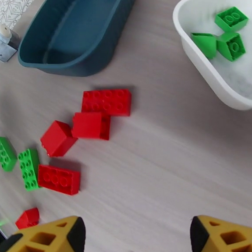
Prompt: Horizontal alignment with the empty teal bin at (76, 35) requires moving which way, left or right? Answer in JSON.
Response: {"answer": "left"}

Prompt: Would the hand remain short of the empty teal bin at (76, 35) following a 600mm forward move along its axis? Answer in JSON.
Response: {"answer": false}

Prompt: vertical gripper-frame offset to the empty teal bin at (76, 35)? (Unit: mm) Answer in JSON. Count up as positive.
Response: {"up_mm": 114}

